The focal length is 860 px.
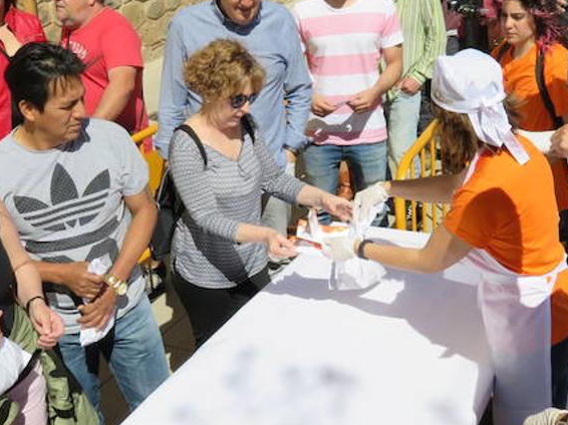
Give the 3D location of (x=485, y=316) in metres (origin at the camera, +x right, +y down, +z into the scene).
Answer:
(0.67, 0.34, 2.86)

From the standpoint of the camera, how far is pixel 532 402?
2829 millimetres

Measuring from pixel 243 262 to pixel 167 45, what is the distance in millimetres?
1316

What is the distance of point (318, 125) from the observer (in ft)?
16.3

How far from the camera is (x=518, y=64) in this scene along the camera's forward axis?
4252 millimetres

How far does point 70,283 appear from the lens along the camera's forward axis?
3048 millimetres

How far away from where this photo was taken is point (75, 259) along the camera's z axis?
10.2 feet

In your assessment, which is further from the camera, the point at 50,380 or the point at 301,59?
the point at 301,59

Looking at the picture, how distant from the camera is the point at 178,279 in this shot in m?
3.54

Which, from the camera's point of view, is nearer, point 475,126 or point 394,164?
point 475,126

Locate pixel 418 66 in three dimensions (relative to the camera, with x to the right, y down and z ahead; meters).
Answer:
(0.88, -0.95, 5.53)

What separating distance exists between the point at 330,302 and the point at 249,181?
573 millimetres

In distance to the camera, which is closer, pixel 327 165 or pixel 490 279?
pixel 490 279

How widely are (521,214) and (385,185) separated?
803 millimetres

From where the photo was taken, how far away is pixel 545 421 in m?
2.31

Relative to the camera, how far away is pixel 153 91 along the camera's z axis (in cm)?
909

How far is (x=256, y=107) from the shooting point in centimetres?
417

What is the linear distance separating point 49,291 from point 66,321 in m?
0.13

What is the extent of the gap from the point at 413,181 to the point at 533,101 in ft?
3.63

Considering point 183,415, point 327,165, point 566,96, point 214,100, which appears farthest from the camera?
point 327,165

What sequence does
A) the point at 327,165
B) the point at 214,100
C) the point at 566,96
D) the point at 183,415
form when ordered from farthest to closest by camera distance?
the point at 327,165
the point at 566,96
the point at 214,100
the point at 183,415

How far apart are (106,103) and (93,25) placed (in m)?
0.47

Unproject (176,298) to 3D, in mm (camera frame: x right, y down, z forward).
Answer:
(-654, 517, 5203)
